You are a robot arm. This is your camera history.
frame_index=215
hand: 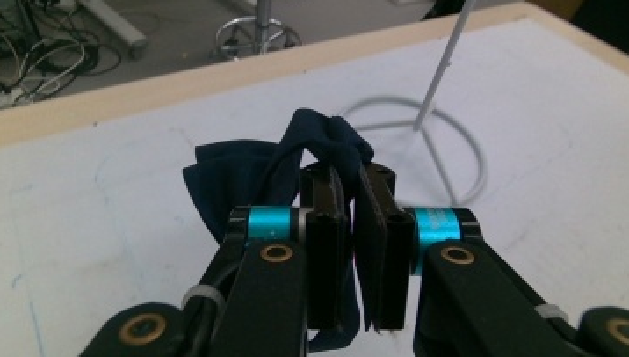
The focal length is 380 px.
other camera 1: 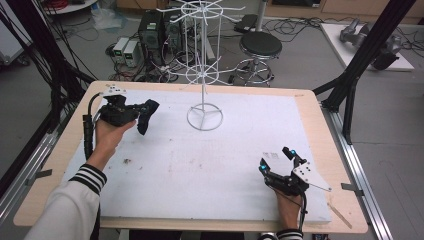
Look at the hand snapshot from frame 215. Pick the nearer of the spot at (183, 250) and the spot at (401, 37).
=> spot at (183, 250)
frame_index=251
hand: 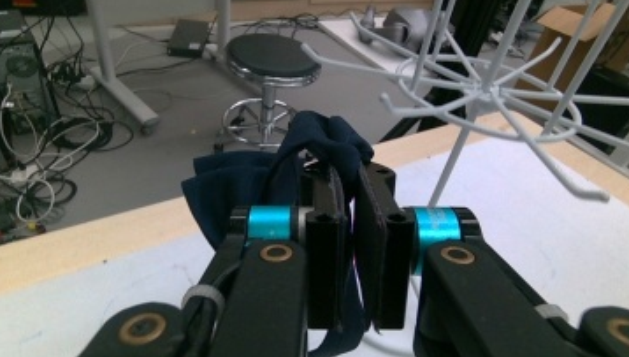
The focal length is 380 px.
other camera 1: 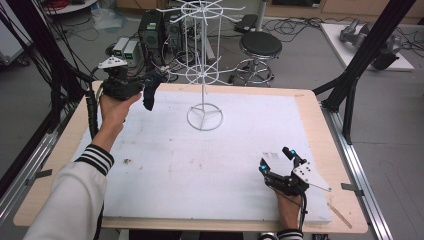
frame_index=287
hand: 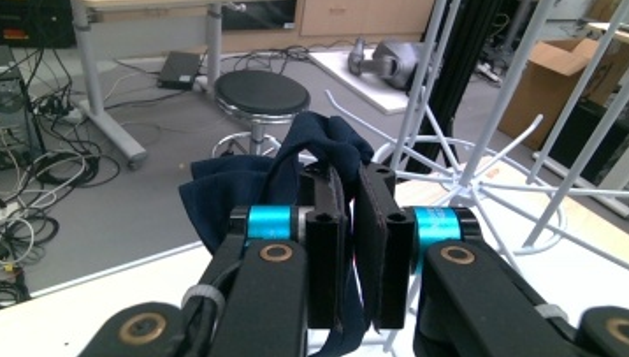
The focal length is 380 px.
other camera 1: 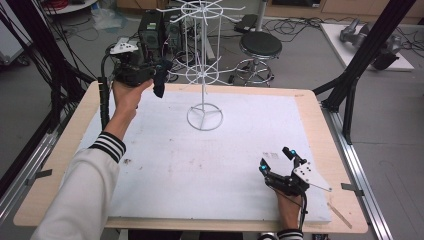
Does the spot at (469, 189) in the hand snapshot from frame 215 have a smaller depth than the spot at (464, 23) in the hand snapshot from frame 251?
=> Yes.
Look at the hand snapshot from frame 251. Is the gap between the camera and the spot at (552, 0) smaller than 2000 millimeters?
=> No.
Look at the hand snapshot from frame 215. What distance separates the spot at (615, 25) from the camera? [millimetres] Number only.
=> 1791
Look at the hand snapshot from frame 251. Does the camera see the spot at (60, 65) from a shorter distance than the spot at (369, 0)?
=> Yes.
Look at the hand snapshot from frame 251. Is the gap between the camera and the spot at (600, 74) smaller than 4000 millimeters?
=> Yes.
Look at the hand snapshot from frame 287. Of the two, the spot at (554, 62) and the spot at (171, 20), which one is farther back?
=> spot at (554, 62)
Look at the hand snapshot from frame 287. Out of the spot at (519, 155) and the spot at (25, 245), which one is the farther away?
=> spot at (519, 155)
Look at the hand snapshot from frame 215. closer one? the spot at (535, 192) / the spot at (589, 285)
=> spot at (589, 285)
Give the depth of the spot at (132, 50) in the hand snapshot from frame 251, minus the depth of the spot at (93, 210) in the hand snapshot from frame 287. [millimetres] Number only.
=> 755
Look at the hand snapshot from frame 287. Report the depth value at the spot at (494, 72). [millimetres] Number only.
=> 3186
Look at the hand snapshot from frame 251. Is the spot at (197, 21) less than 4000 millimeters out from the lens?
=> Yes.
